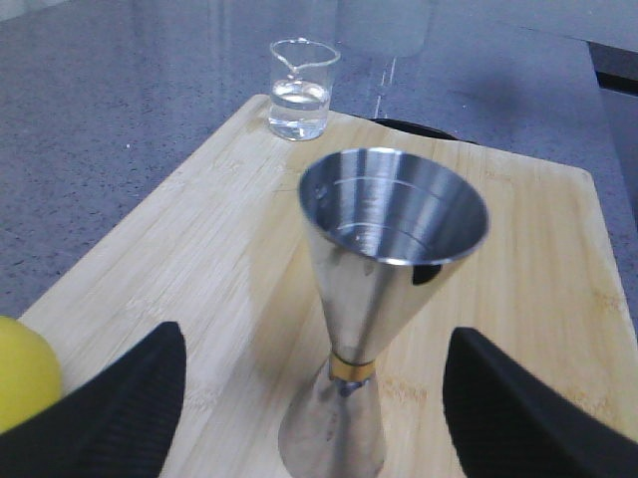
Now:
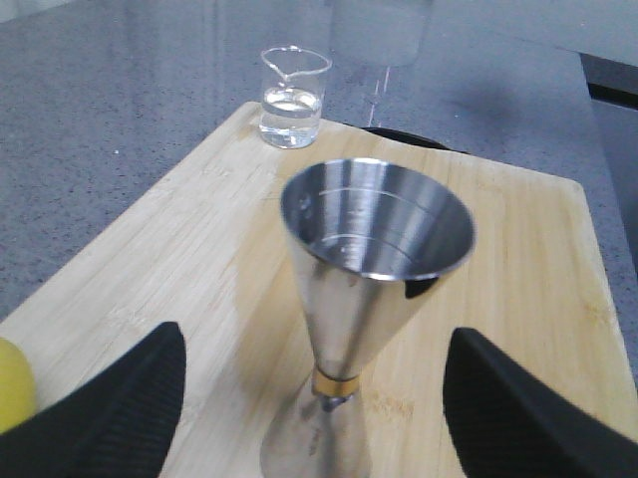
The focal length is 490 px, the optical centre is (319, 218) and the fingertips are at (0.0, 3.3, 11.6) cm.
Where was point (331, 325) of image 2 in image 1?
[348, 311]
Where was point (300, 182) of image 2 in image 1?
[317, 171]
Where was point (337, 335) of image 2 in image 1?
[353, 320]
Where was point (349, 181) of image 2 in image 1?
[364, 170]
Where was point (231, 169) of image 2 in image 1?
[241, 162]
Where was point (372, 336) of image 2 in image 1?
[386, 321]
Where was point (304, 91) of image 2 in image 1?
[312, 83]
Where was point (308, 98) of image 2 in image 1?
[316, 90]
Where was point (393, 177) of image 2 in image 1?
[407, 166]
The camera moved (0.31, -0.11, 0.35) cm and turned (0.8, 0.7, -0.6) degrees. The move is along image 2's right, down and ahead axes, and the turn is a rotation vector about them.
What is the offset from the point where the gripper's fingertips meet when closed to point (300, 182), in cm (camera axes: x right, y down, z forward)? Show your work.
Same point in image 1: (317, 171)
Lens distortion: small, but the point shifts too little to triangulate reliably
Estimated depth ≈ 12.8 cm
Right of the camera = (x − centre x) × depth ÷ focal length = (300 − 319) × 12.8 ÷ 490 = -0.5 cm
Down from the camera = (y − centre y) × depth ÷ focal length = (182 − 218) × 12.8 ÷ 490 = -0.9 cm
Offset = (right, down, depth) − fingertips = (-0.5, -0.9, 12.8) − (0.0, 3.3, 11.6) = (-0.5, -4.2, 1.2) cm
Is that point where the fingertips would close? no
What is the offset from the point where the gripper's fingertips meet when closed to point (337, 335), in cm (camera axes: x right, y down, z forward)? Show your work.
Same point in image 1: (353, 320)
Lens distortion: small
Corrected for the turn = (353, 320) rotated by (-0.8, -0.7, 0.6) degrees = (346, 327)
Parallax in x = 346 − 337 = 9 px, too small to triangulate
Estimated depth ≈ 12.5 cm
Right of the camera = (x − centre x) × depth ÷ focal length = (337 − 319) × 12.5 ÷ 490 = 0.5 cm
Down from the camera = (y − centre y) × depth ÷ focal length = (335 − 218) × 12.5 ÷ 490 = 3.0 cm
Offset = (right, down, depth) − fingertips = (0.5, 3.0, 12.5) − (0.0, 3.3, 11.6) = (0.5, -0.3, 0.9) cm
Is that point where the fingertips would close? maybe
